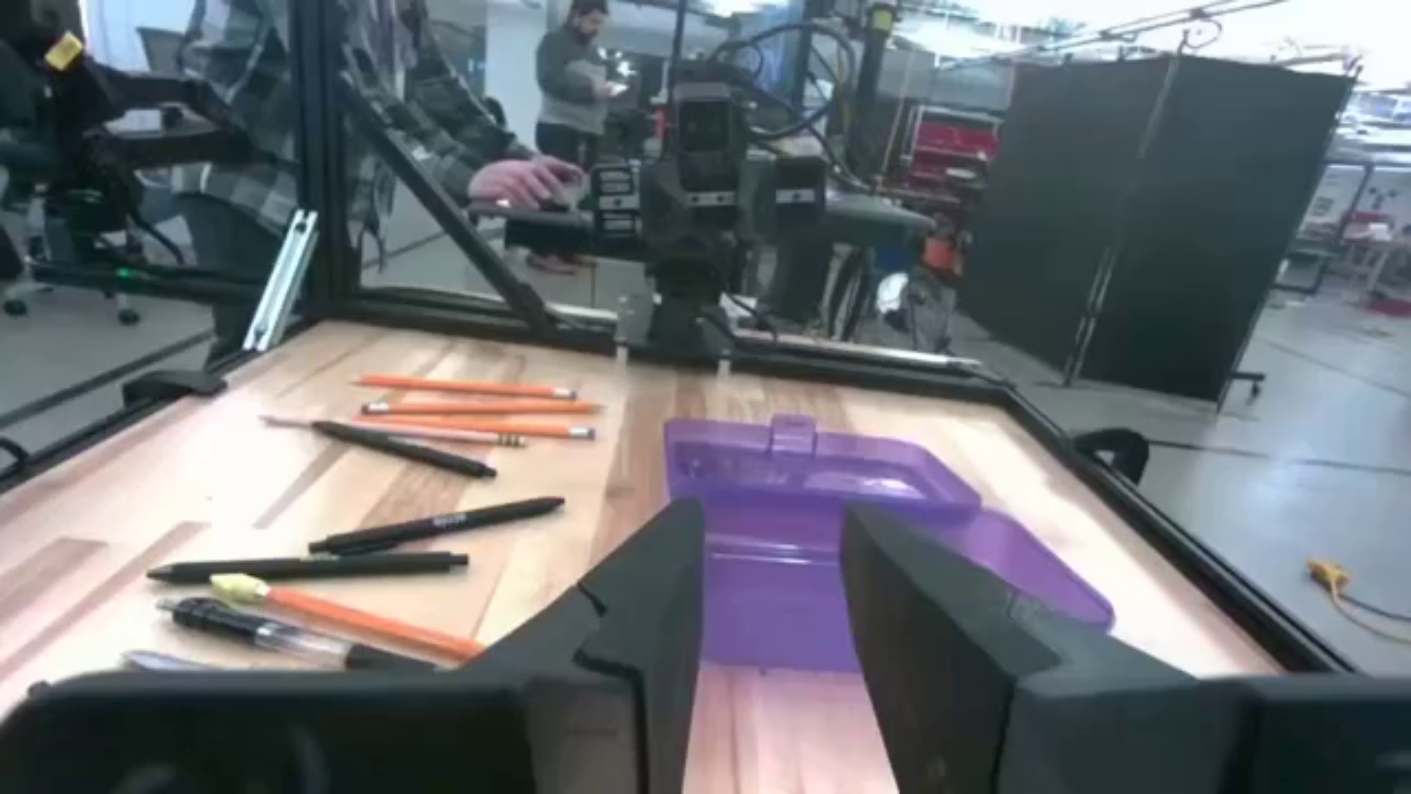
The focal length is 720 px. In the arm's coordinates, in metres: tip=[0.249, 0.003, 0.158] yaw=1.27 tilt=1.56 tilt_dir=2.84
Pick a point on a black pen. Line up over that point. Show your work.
Black pen: pixel (380, 539)
Spot straight below the gripper: below the image
Offset right in the image ≈ -0.162 m
Offset up in the image ≈ 0.241 m
Image right, in the arm's axes = (cos(yaw), sin(yaw)) = (cos(1.27), sin(1.27)) = (0.296, 0.955)
Image up, in the arm's axes = (-sin(yaw), cos(yaw)) = (-0.955, 0.296)
Move = offset right × image right + offset up × image up = -0.162 × (0.296, 0.955) + 0.241 × (-0.955, 0.296) = (-0.278, -0.083) m
Target = tip + move = (0.249, 0.003) + (-0.278, -0.083) = (-0.029, -0.080) m
Distance to move = √((-0.278)² + (-0.083)²) = 0.290 m
Lined up before the move (within 0.02 m)? 0.290 ≥ 0.02, so no
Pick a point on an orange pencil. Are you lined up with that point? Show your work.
Orange pencil: pixel (243, 587)
Spot straight below the gripper: below the image
Offset right in the image ≈ -0.200 m
Offset up in the image ≈ 0.184 m
Image right, in the arm's axes = (cos(yaw), sin(yaw)) = (cos(1.27), sin(1.27)) = (0.296, 0.955)
Image up, in the arm's axes = (-sin(yaw), cos(yaw)) = (-0.955, 0.296)
Move = offset right × image right + offset up × image up = -0.200 × (0.296, 0.955) + 0.184 × (-0.955, 0.296) = (-0.235, -0.137) m
Target = tip + move = (0.249, 0.003) + (-0.235, -0.137) = (0.014, -0.134) m
Distance to move = √((-0.235)² + (-0.137)²) = 0.272 m
Lined up (within 0.02 m)? 0.272 ≥ 0.02, so no
